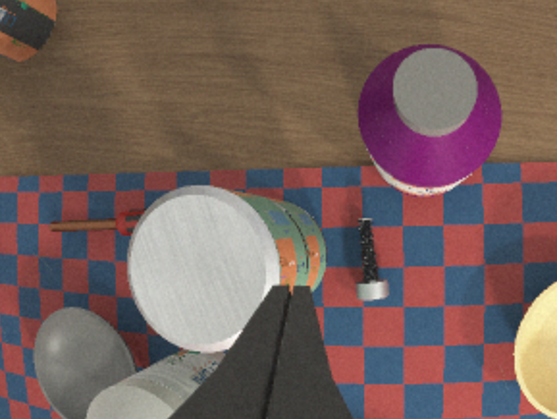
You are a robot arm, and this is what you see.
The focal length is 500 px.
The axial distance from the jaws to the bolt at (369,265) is 12.0cm.
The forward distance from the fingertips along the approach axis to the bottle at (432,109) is 4.8cm.
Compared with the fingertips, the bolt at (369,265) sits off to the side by 2.6cm right.
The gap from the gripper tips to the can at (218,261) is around 4.8cm.
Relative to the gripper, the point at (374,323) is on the right.
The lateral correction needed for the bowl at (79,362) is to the left.
